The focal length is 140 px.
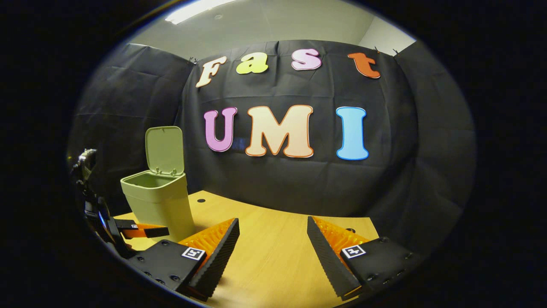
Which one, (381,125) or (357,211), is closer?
(381,125)

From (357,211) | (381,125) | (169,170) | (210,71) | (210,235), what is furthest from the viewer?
(210,71)

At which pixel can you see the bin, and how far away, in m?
(160,201), 0.265 m

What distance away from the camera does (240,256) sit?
0.379 metres

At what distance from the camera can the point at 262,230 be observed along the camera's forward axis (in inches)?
21.82

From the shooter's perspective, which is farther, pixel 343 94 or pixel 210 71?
pixel 210 71

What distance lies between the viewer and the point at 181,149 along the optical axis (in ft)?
1.379

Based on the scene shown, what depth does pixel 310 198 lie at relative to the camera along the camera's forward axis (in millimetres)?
676

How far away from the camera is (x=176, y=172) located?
42.1 centimetres

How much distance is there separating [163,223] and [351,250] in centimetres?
42.5

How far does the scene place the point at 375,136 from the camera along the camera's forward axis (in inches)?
20.58

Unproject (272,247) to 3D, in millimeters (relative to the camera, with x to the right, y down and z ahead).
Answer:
(6, 333, 437)

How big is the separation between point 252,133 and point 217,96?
436 millimetres

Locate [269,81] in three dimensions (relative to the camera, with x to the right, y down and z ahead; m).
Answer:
(-0.010, -0.560, 0.671)

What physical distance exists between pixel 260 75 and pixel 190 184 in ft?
3.308

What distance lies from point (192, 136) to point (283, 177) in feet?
2.461

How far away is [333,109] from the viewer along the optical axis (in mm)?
581

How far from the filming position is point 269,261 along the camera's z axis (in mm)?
361
